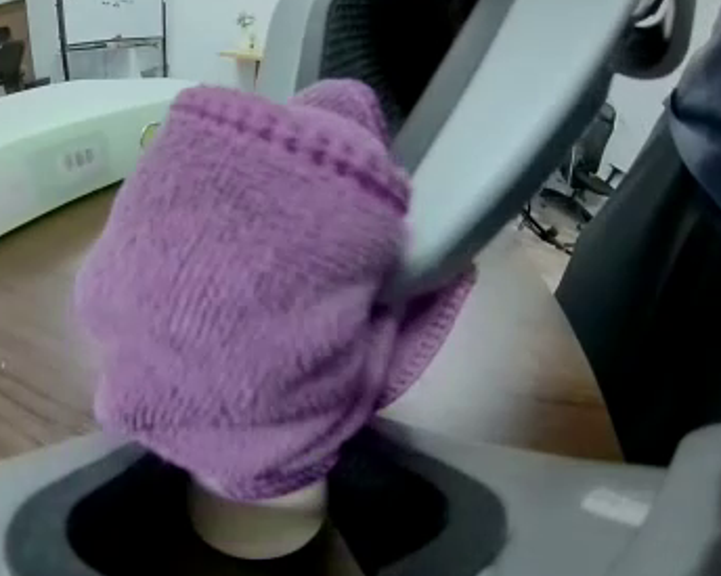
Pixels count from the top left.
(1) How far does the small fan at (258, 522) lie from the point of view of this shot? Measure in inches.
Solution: 2.1
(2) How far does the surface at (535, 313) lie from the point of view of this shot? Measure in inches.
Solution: 8.8
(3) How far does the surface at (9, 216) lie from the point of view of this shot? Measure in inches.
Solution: 4.4
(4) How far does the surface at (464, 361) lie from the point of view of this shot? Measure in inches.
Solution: 6.7
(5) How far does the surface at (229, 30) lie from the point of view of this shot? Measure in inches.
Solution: 83.9
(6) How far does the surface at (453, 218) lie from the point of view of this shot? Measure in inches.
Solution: 2.7
